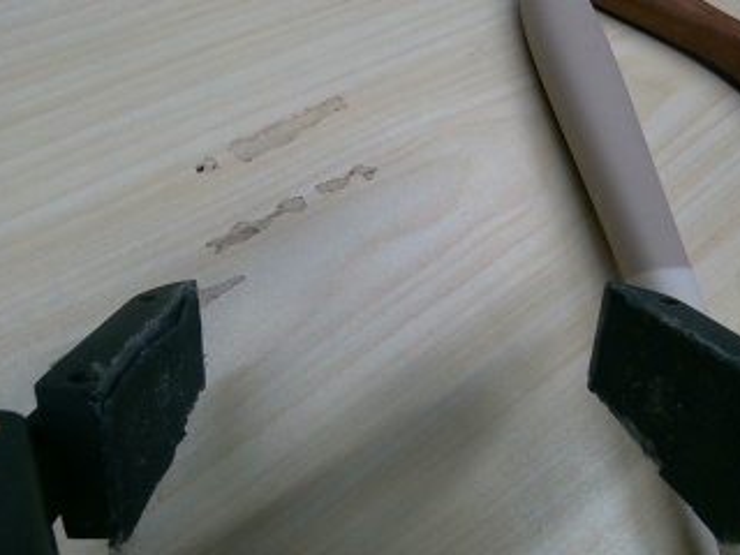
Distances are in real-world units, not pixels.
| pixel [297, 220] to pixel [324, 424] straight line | 54 mm. |
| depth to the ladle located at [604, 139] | 143 mm. |
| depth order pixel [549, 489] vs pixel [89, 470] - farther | Pixel [549, 489]. |
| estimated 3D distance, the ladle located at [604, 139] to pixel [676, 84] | 59 mm. |
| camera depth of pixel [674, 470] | 79 mm. |
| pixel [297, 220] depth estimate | 137 mm. |
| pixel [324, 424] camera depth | 115 mm. |
